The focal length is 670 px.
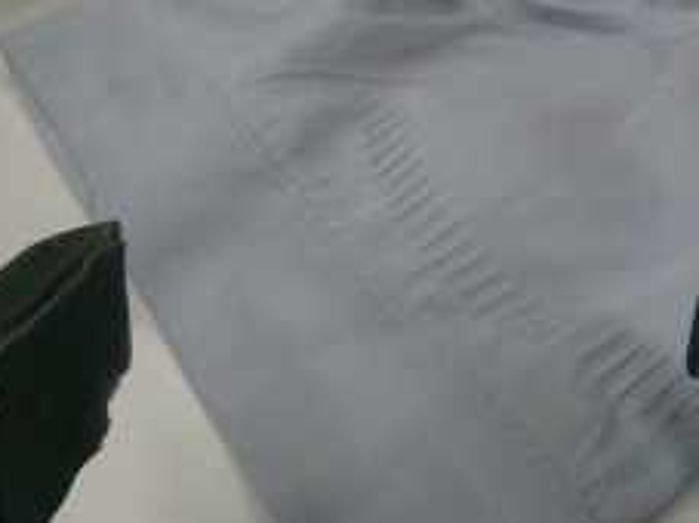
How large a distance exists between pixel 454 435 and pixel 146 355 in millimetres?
91

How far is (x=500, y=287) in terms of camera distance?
18.2cm

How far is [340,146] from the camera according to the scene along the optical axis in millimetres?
209

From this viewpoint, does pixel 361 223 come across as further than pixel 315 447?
Yes

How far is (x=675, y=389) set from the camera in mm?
157

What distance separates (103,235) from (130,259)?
11.6cm

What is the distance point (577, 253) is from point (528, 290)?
1.9cm

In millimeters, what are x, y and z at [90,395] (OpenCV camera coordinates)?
(-32, 16, 83)

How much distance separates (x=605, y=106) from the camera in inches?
8.77

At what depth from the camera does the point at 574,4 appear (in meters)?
0.259

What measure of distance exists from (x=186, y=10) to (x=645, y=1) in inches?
7.63

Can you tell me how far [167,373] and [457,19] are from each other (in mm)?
160

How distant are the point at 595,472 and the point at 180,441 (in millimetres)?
101

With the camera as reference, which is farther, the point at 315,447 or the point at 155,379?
the point at 155,379

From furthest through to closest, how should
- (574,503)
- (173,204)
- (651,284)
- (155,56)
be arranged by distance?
1. (155,56)
2. (173,204)
3. (651,284)
4. (574,503)

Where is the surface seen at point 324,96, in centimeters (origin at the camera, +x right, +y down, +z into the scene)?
(-0.8, -5.3, 21.3)

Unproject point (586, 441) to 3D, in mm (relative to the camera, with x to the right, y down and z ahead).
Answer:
(54, 41, 154)

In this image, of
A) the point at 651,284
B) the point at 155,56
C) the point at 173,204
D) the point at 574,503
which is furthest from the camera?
the point at 155,56

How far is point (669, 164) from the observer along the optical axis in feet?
0.675

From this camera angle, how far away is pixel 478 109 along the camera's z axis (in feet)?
0.722

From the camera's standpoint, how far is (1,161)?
26.5 cm

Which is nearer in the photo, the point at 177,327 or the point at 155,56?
the point at 177,327

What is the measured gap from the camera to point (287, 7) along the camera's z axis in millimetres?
251
